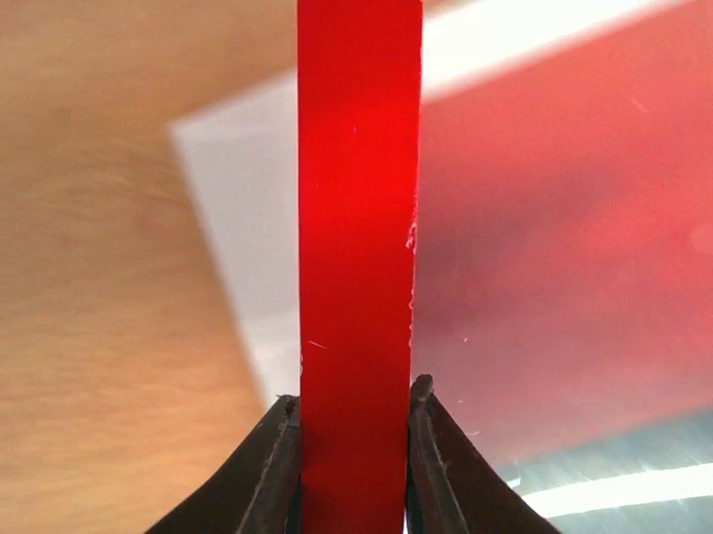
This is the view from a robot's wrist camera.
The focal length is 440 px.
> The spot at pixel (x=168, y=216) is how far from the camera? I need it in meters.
Looks like 0.165 meters.
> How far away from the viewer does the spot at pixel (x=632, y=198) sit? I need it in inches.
Its depth is about 5.5 inches.
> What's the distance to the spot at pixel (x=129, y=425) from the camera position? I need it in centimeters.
Somewhere near 16.9 centimeters.
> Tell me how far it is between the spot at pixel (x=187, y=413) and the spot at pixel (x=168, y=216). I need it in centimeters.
7.5 centimeters or so.
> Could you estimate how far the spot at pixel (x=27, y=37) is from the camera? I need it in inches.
6.8 inches.
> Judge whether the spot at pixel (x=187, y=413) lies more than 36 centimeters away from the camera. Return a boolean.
false
